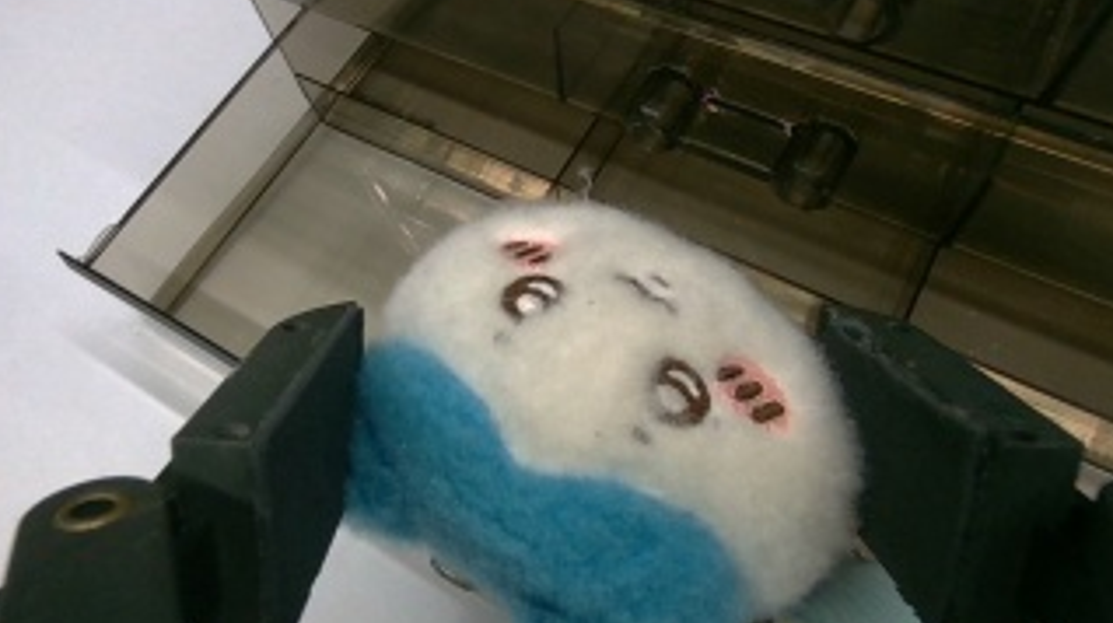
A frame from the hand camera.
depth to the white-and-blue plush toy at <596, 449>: 71 mm
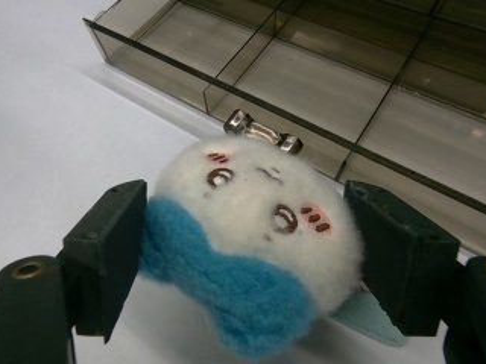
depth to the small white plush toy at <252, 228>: 70 mm
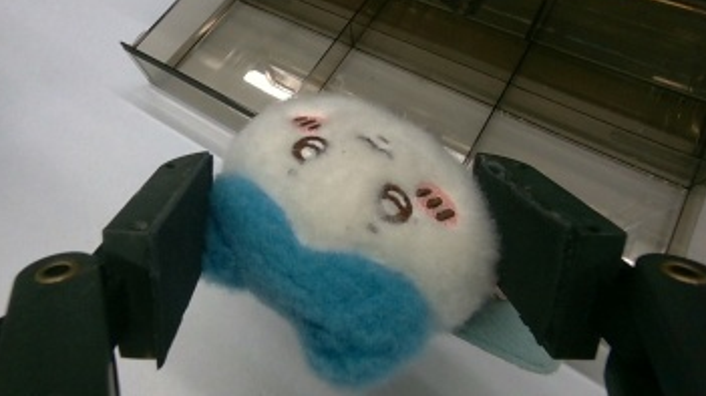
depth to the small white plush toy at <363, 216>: 70 mm
